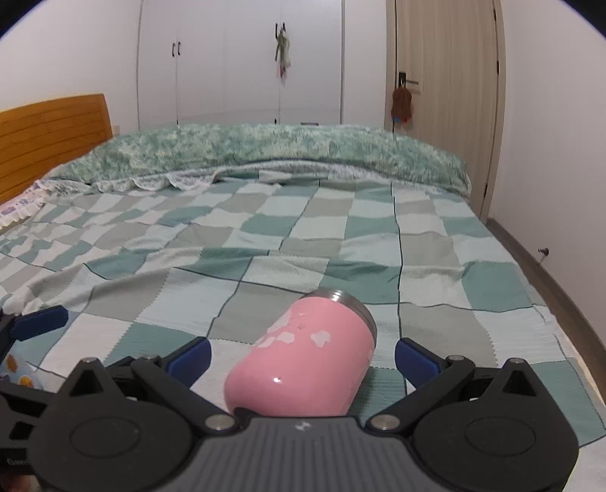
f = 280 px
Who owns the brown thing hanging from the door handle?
The photo can't show who owns it, so I can't tell.
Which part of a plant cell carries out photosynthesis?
The chloroplast
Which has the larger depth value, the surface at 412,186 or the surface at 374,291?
The surface at 412,186
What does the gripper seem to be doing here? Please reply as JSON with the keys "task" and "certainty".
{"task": "approaching an object lying on the bed, perhaps to pick it up", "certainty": "medium"}
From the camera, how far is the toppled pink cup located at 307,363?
15.8 centimetres
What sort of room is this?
It looks like a bedroom, with a bed, white cupboards and a wooden door.
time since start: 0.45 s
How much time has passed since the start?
0.45 seconds have passed since the start.
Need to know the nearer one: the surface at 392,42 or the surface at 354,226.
The surface at 354,226
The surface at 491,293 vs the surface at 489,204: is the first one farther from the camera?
No
